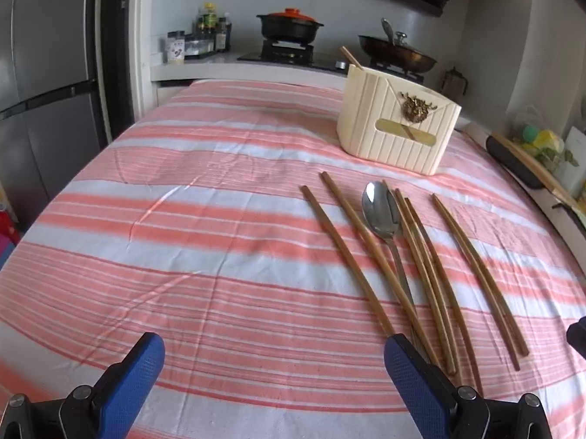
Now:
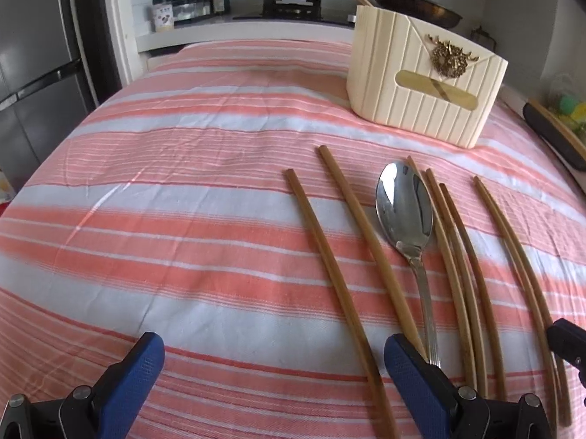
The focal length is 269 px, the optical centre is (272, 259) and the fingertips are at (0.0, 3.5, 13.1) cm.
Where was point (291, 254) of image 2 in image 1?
[312, 233]
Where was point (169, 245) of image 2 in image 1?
[232, 225]
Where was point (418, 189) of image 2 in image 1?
[389, 198]
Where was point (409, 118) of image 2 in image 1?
[383, 153]
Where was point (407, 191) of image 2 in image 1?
[382, 199]
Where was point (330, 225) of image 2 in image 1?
[334, 219]
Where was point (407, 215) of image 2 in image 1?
[382, 214]
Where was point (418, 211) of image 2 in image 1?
[389, 211]
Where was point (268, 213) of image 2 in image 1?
[295, 210]
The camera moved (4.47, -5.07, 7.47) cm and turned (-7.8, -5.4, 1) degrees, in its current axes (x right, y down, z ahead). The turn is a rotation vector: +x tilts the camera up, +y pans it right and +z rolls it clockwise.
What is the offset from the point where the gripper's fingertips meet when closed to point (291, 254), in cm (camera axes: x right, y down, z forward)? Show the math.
Match in image 1: (312, 233)
Lens distortion: small
With the camera's turn undone = (312, 233) rotated by (7.8, 5.4, -1) degrees = (339, 193)
Parallax in y = 193 - 254 = -61 px
Pixels from centre = 193 - 259 = -66 px
Depth = (focal length * move down - pixels from centre * move ahead) / parallax = (269 * (-5.07) - (-66) * 7.47) / (-61) = (-1363.83 - (-493.02)) / (-61) = -870.81 / (-61) = 14.3 cm
Right of the camera = (x - centre x) * depth / focal length = (291 - 272) * 14.3 / 269 = 1.0 cm
Down from the camera = (y - centre y) * depth / focal length = (254 - 259) * 14.3 / 269 = -0.3 cm
From the fingertips = (right, down, depth) - fingertips = (1.0, -0.3, 14.3) - (0.0, 3.5, 13.1) = (1.0, -3.8, 1.2) cm
Between the fingers? no
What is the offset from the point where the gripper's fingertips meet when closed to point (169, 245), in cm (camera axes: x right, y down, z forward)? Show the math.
Match in image 1: (232, 225)
Lens distortion: small
With the camera's turn undone = (232, 225) rotated by (7.8, 5.4, -1) degrees = (256, 188)
Parallax in x = 256 - 169 = 87 px
Pixels from centre = 256 - 272 = -16 px
Depth = (focal length * move right - pixels from centre * move ahead) / parallax = (269 * 4.47 - (-16) * 7.47) / 87 = (1202.43 - (-119.52)) / 87 = 1321.95 / 87 = 15.2 cm
Right of the camera ~ -6.1 cm
Down from the camera ~ -0.8 cm
From the fingertips = (right, down, depth) - fingertips = (-6.1, -0.8, 15.2) - (0.0, 3.5, 13.1) = (-6.1, -4.3, 2.1) cm
Between the fingers? no
